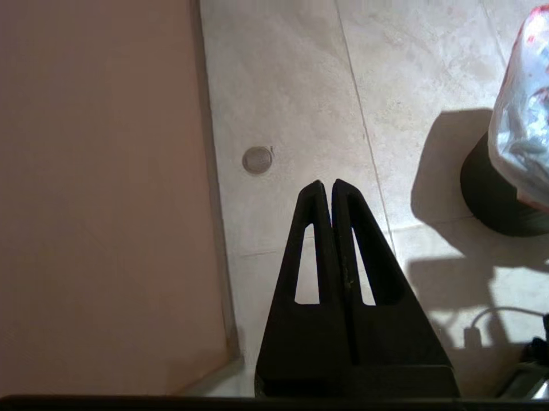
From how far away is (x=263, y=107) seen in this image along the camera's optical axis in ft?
2.527

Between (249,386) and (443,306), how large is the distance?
0.367 m

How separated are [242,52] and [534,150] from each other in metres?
0.622

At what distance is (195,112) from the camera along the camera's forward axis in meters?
0.680

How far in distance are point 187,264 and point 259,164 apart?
0.950 feet

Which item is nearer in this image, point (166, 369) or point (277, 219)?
point (166, 369)

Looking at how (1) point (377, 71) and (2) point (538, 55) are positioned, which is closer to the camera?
(2) point (538, 55)

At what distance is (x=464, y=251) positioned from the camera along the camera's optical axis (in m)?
0.646

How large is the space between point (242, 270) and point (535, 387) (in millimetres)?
460

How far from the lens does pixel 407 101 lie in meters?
0.742

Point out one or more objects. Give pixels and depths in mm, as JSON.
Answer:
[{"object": "bin", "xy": [500, 200], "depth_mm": 562}]

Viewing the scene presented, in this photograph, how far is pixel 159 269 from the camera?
1.444ft

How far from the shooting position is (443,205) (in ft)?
2.205

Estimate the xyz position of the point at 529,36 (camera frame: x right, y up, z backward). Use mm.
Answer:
(315, 210, -440)

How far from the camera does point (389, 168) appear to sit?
2.313 feet

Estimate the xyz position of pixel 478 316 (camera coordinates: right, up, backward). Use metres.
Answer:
(0.351, -0.192, -0.615)

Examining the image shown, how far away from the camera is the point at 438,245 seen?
2.146ft

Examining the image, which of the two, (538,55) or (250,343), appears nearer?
(538,55)
